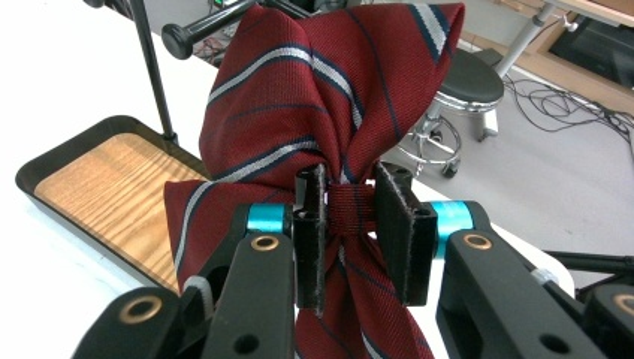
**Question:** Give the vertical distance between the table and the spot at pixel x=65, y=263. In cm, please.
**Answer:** 0.0 centimetres

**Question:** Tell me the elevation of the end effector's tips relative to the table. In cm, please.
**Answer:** 16.6 centimetres

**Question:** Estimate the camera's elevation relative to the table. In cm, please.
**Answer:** 25.4 centimetres

